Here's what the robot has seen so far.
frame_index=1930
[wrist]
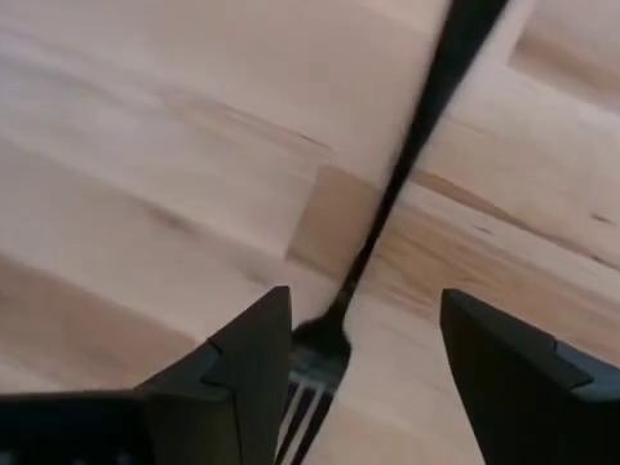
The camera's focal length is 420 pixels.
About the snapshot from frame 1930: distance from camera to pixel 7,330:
18.3 centimeters
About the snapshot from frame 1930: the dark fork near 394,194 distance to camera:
14.7 centimeters
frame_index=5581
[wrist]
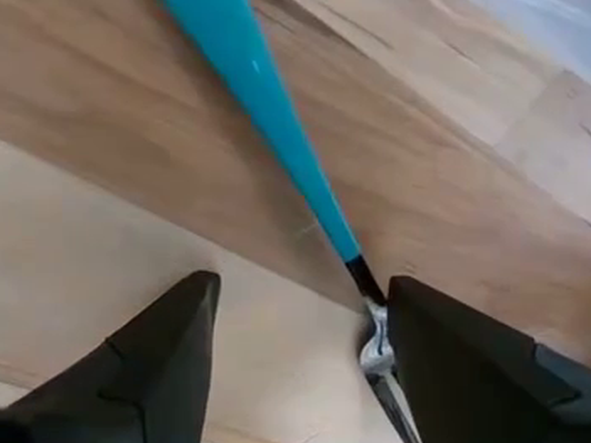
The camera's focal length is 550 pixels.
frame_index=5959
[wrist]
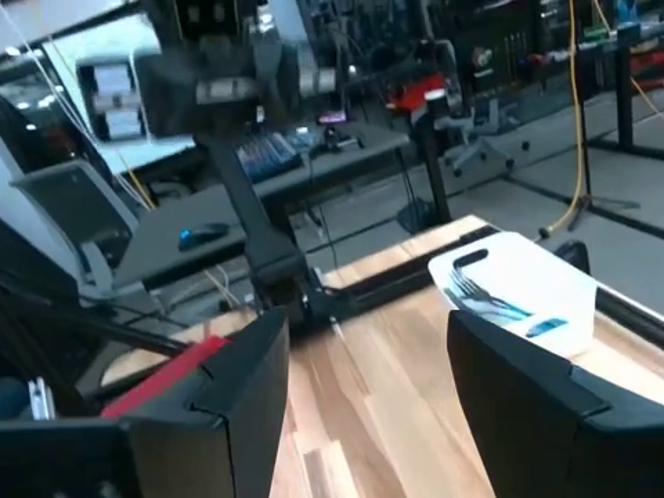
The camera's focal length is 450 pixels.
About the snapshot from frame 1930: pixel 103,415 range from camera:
3.5 centimeters
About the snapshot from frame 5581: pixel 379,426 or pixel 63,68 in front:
Pixel 63,68
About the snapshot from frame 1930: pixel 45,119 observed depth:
16.4 centimeters
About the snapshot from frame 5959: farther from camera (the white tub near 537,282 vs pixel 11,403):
Pixel 11,403
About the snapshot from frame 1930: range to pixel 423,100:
14.0 centimeters
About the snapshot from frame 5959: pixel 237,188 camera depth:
67.6 centimeters
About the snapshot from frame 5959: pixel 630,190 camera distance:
257.6 centimeters
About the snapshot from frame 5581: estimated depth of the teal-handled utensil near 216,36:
8.1 centimeters
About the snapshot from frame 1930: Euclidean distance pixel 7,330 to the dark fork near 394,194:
17.0 centimeters
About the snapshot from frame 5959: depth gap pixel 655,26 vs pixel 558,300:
206.0 centimeters
